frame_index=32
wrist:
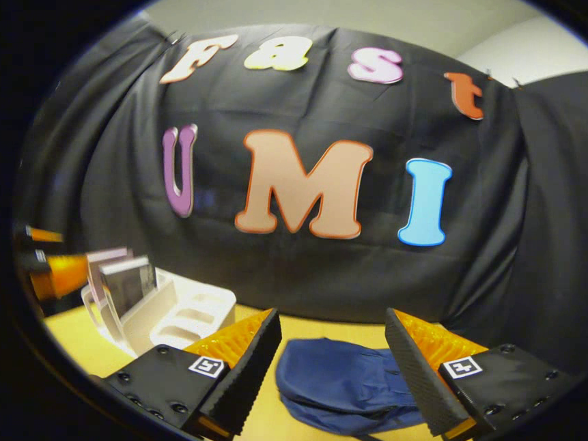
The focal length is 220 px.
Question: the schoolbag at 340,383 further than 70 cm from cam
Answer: No

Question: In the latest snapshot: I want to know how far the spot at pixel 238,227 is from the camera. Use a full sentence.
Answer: Measured from the camera, the spot at pixel 238,227 is 60.5 cm away.

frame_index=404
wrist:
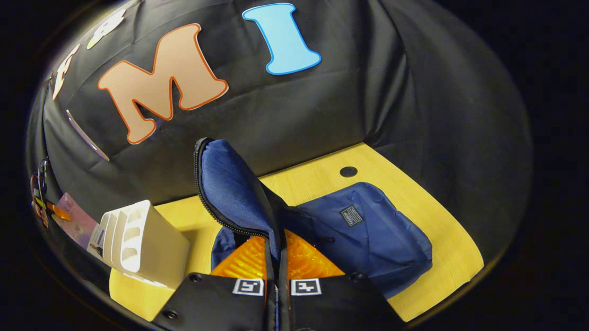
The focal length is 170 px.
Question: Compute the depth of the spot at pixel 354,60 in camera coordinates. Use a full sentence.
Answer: Looking through the camera, the spot at pixel 354,60 is about 38.6 cm away.

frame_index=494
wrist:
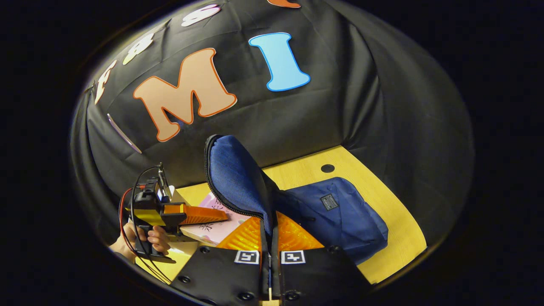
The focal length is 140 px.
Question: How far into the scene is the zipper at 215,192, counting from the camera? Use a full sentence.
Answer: From where the picture was taken, the zipper at 215,192 is about 11.3 cm away.

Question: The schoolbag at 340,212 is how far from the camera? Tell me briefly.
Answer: The schoolbag at 340,212 sits 26.8 cm from the camera.

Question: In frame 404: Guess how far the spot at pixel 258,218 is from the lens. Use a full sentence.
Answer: The spot at pixel 258,218 is at a depth of 10.7 cm.

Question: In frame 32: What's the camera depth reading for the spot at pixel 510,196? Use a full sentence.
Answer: In camera coordinates, the spot at pixel 510,196 has a depth of 45.6 cm.

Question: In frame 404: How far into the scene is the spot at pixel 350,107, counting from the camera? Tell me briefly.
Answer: The depth of the spot at pixel 350,107 is 48.0 cm.

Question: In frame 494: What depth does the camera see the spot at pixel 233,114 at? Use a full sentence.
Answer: By my estimate, the spot at pixel 233,114 is 41.5 cm from the camera.

